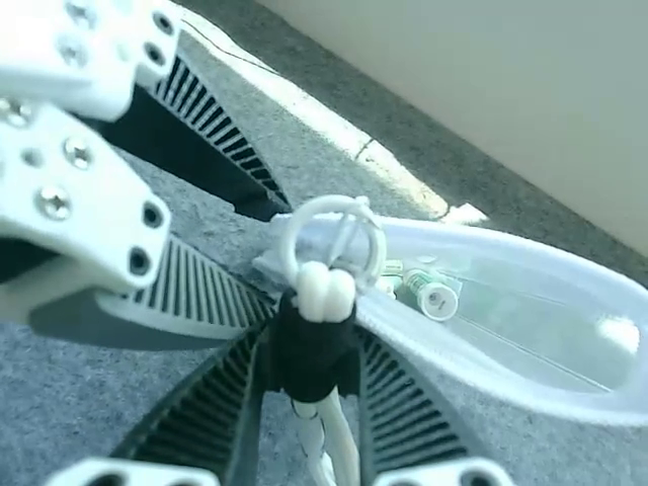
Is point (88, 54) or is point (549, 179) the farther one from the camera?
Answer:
point (549, 179)
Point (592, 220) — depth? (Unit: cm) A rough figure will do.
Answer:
47 cm
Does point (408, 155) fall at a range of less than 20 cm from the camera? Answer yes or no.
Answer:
no
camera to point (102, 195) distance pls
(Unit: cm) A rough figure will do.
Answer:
8 cm
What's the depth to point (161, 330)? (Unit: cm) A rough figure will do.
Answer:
9 cm
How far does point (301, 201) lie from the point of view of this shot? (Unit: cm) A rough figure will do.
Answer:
35 cm
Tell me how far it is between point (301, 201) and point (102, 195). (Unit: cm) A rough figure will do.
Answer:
28 cm
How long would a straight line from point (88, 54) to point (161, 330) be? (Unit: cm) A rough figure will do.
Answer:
5 cm
